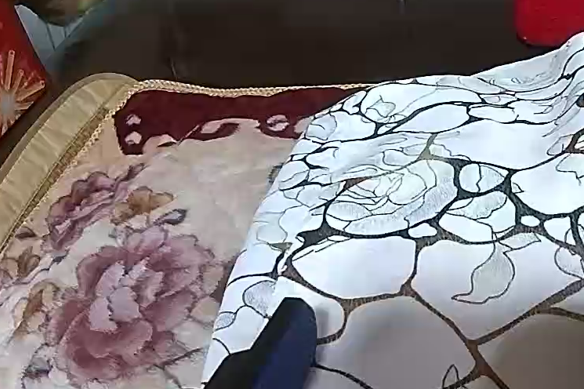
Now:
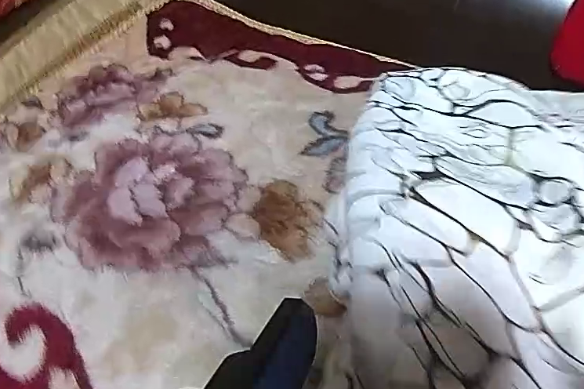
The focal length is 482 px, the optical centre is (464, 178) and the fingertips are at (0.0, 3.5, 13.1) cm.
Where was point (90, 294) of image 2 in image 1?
out of view
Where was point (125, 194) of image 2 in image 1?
[103, 304]
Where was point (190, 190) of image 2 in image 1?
[161, 284]
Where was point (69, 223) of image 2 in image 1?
[59, 346]
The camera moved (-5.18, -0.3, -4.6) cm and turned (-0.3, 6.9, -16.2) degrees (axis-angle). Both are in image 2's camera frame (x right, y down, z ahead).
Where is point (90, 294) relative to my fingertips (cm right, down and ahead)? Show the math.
Match in image 1: out of view, so can't triangulate
Depth by eye: about 19.2 cm
Right of the camera: about -19.7 cm
Down from the camera: about 6.1 cm
From the fingertips = (right, down, depth) - fingertips = (-19.7, 6.1, 19.2) - (0.0, 3.5, 13.1) = (-19.7, 2.6, 6.1) cm
Would the fingertips close on that exact spot? no
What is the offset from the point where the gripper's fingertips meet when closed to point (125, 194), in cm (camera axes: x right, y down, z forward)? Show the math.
Match in image 1: (103, 304)
Lens distortion: too large to triangulate
Depth by eye: about 25.0 cm
Right of the camera: about -21.4 cm
Down from the camera: about 1.1 cm
From the fingertips = (right, down, depth) - fingertips = (-21.4, 1.1, 25.0) - (0.0, 3.5, 13.1) = (-21.4, -2.4, 11.9) cm
Would the fingertips close on that exact spot? no
